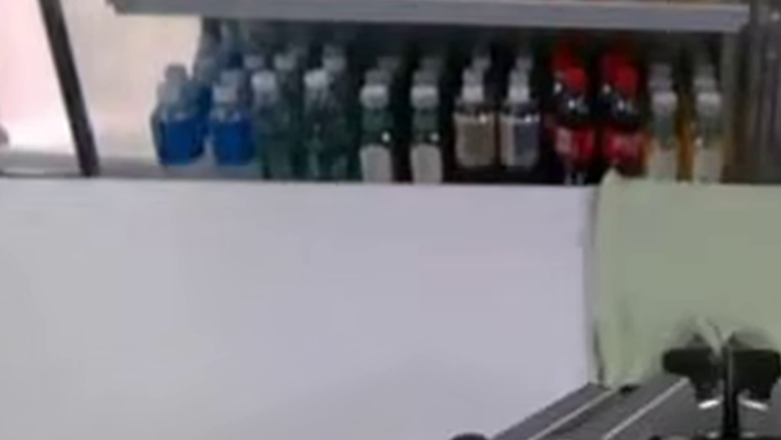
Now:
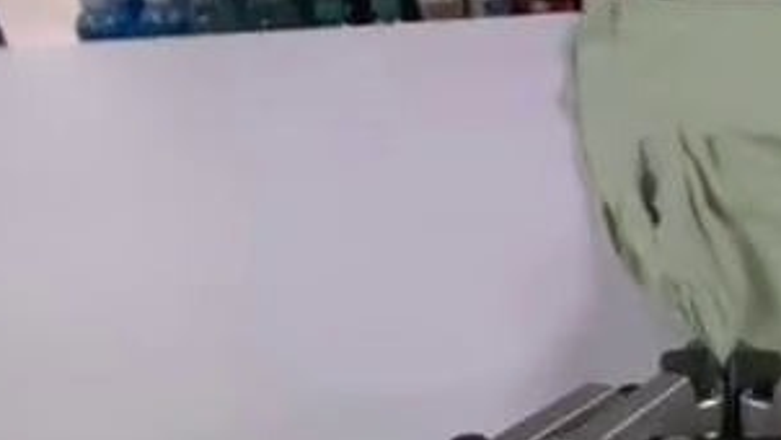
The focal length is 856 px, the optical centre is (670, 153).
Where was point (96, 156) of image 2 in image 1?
[201, 281]
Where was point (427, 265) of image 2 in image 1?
[445, 395]
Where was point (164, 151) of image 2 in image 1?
[252, 281]
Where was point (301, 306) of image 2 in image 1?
[349, 420]
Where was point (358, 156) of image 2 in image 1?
[399, 299]
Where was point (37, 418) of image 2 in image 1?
out of view
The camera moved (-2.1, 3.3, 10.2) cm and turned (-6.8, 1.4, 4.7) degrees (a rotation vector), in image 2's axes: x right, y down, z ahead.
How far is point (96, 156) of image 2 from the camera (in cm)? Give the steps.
Match in image 1: (201, 281)
Lens distortion: small
With the camera's turn undone = (201, 281) rotated by (6.8, -1.4, -4.7) degrees = (188, 218)
Parallax in x = 188 - 96 = 92 px
Pixels from centre = 188 - 670 = -482 px
Depth = (focal length · move right - pixels from centre · move ahead) / parallax = (856 · (-2.1) - (-482) · 10.2) / 92 = (-1797.6 - (-4916.4)) / 92 = 3118.8 / 92 = 33.9 cm
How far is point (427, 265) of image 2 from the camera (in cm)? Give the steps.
Match in image 1: (445, 395)
Lens distortion: small
With the camera's turn undone = (445, 395) rotated by (6.8, -1.4, -4.7) degrees = (445, 308)
Parallax in y = 308 - 265 = 43 px
Pixels from centre = 308 - 153 = 155 px
Depth = (focal length · move down - pixels from centre · move ahead) / parallax = (856 · 3.3 - 155 · 10.2) / 43 = (2824.8 - 1581) / 43 = 1243.8 / 43 = 28.9 cm
